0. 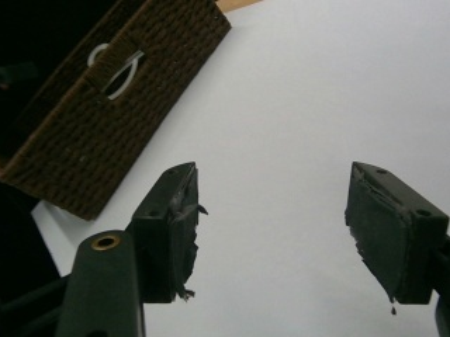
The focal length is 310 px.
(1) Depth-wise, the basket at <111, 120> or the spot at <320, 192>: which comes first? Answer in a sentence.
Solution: It's the spot at <320, 192>.
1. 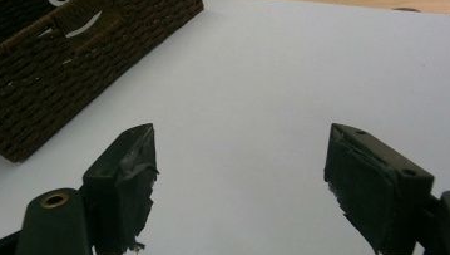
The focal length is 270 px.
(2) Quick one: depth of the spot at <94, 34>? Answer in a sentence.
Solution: Its depth is about 0.351 m.
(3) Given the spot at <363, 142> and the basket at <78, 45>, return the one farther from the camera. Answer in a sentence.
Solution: The basket at <78, 45> is further.
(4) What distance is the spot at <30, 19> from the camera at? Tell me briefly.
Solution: Roughly 0.492 m from the viewpoint.
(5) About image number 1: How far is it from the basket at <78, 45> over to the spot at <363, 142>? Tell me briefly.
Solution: About 0.361 m.
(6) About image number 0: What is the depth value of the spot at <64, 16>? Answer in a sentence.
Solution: The depth is 1.136 m.
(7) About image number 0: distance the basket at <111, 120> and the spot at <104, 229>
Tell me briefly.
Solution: About 0.143 m, straight-line.
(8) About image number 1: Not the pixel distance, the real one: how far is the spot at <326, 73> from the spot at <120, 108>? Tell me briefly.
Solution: Best guess: 0.257 m.
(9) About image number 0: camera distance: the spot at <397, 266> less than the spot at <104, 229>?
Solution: Yep
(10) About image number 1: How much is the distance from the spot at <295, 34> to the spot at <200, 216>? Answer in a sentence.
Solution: It comes to 0.261 m.
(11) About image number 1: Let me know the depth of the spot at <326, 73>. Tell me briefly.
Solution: Roughly 0.300 m from the viewpoint.
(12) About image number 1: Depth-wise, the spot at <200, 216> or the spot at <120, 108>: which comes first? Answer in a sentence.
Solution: I'd say the spot at <200, 216>.
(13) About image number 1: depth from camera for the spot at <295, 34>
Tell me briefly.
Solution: Looks like 0.359 m.
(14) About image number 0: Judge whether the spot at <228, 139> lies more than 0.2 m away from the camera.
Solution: Yep
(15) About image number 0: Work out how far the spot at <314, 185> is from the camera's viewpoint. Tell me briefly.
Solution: About 0.230 m.
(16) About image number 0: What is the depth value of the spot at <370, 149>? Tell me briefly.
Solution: Depth: 0.216 m.
